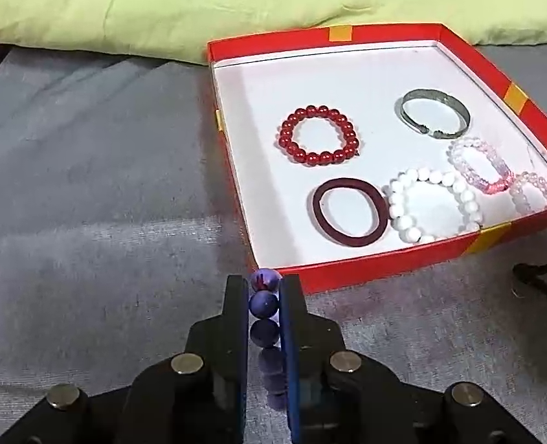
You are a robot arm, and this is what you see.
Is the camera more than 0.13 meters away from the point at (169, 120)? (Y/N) Y
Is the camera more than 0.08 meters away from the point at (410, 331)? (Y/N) Y
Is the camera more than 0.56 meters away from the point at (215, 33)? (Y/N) N
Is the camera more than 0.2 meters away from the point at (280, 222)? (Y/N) Y
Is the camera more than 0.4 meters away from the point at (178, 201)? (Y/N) N
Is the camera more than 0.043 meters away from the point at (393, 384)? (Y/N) Y
